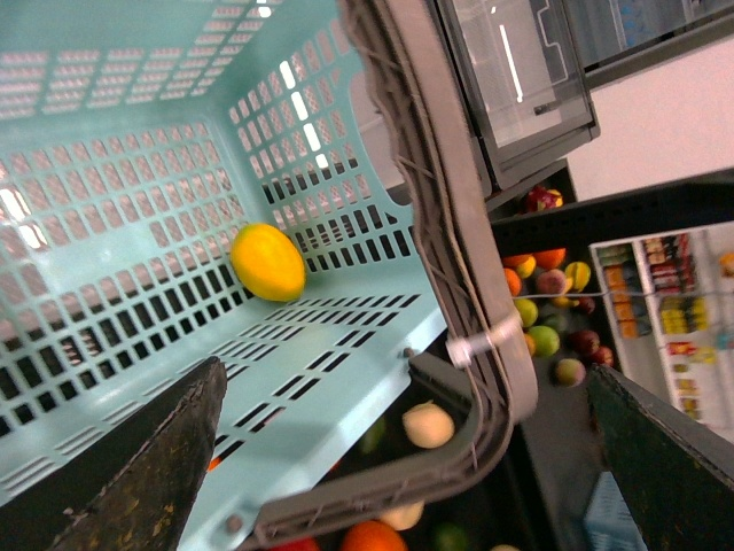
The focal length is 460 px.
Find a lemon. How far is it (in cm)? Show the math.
Location: (270, 262)
Edges: (240, 228), (295, 299)
Size in the image = √((295 - 240)² + (299 - 228)²) = 90 px
Physical size ≈ 8.0 cm
Distance = focal length · physical size / size in the image = 460 · 8.0 / 90 = 40.9 cm
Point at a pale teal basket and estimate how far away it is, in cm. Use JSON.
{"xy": [138, 172], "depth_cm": 36.7}
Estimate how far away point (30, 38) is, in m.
0.237
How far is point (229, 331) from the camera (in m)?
0.396
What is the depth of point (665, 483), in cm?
7.9
